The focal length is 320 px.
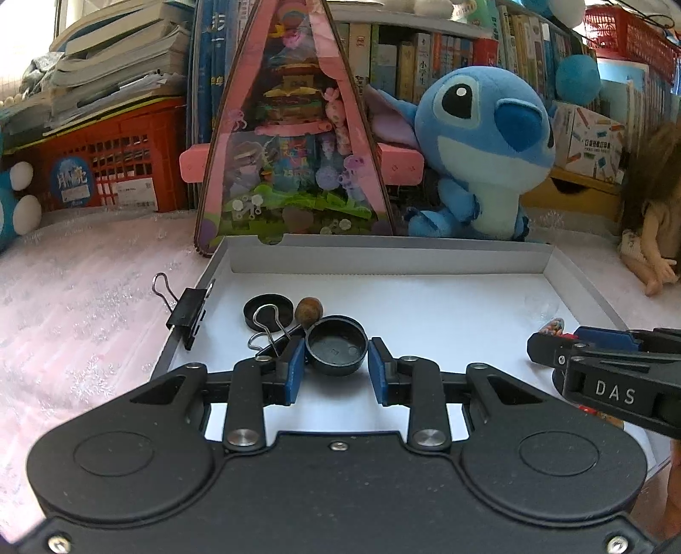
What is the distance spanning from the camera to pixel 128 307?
0.665 feet

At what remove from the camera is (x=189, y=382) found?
0.081m

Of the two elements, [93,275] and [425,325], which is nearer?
[425,325]

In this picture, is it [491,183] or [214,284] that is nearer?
[214,284]

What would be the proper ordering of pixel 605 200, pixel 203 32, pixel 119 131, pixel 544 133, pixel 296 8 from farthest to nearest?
1. pixel 605 200
2. pixel 119 131
3. pixel 203 32
4. pixel 544 133
5. pixel 296 8

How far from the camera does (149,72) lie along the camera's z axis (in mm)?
244

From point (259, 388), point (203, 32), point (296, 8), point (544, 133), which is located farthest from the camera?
point (203, 32)

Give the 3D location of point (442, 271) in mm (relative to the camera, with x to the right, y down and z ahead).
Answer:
(86, 1, 258)

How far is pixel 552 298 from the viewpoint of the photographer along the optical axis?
0.236m

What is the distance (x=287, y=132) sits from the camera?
0.786ft

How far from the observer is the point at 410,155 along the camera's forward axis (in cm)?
27.0

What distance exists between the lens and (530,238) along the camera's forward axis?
1.075 feet

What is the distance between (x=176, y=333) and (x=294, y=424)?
0.259 ft

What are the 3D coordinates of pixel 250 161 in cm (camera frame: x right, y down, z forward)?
(-7.4, -9.0, 24.8)

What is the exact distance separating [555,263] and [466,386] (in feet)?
0.760

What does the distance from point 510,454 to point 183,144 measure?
0.399 metres

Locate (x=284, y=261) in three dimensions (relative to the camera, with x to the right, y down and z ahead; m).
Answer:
(-0.043, -0.006, 0.247)

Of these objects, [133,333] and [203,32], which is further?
[203,32]

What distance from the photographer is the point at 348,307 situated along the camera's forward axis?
8.72 inches

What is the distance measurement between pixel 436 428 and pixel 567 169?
1.430 feet

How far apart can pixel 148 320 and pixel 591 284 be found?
0.347m

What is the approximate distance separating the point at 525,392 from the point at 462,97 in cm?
23.4

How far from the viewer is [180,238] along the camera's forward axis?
29.1 centimetres
